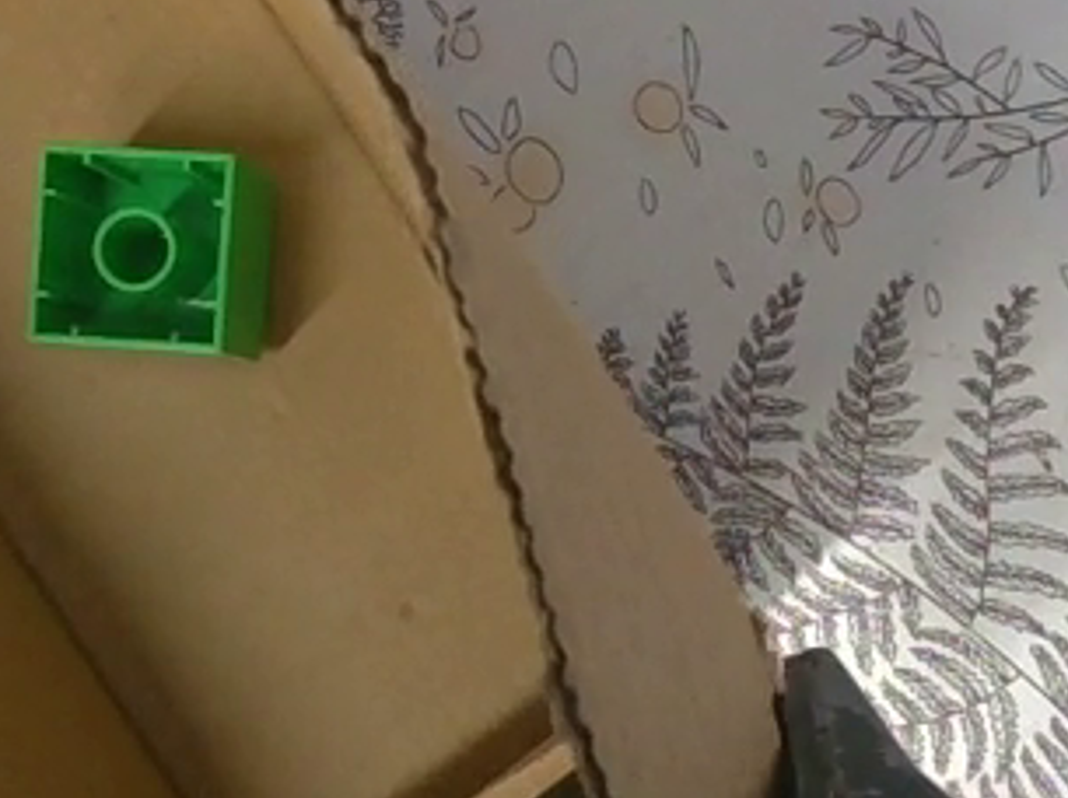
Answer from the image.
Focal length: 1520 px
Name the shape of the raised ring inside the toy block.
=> Circular
Width of the green cube @ x=145, y=250 greater than 9 cm?
=> No
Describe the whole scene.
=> A green plastic toy block lies with its hollow underside facing the camera on brown cardboard that looks like part of a box. To the right is a pale surface printed with ferns, leafy branches and small round shapes. A dark object, probably part of the gripper, pokes in at the bottom right.
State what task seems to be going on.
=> Possibly picking up or placing a toy block
How far is the green cube @ x=145, y=250 from where the picture was taken? (in cm) Round it.
=> 25 cm
